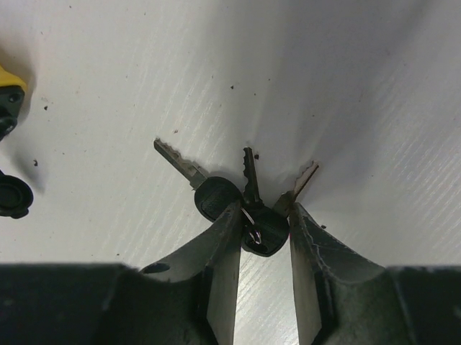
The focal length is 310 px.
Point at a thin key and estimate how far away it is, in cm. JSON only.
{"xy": [288, 198], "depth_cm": 15.2}
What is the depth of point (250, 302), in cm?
18.5
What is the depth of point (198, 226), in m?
0.17
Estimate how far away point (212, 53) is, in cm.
13.3
